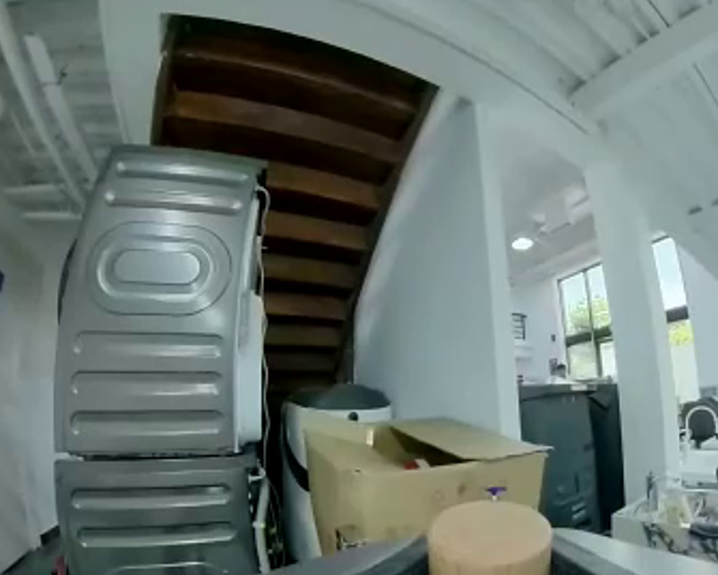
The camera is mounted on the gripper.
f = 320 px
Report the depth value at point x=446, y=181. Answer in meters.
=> roughly 1.560 meters
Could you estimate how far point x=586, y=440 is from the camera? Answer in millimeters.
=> roughly 1133 millimeters
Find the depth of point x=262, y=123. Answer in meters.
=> roughly 1.567 meters
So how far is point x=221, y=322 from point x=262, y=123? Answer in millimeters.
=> roughly 1093 millimeters
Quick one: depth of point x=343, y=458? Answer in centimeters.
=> roughly 72.3 centimeters
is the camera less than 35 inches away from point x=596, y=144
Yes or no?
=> no
